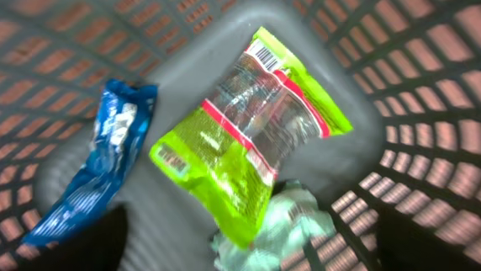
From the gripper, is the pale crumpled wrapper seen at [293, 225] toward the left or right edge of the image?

right

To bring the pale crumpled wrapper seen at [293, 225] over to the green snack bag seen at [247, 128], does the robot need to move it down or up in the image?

up

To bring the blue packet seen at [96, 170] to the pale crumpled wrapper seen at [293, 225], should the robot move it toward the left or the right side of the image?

right

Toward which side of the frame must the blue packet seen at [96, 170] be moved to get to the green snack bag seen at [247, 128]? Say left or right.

right

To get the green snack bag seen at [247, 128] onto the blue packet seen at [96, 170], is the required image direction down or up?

down

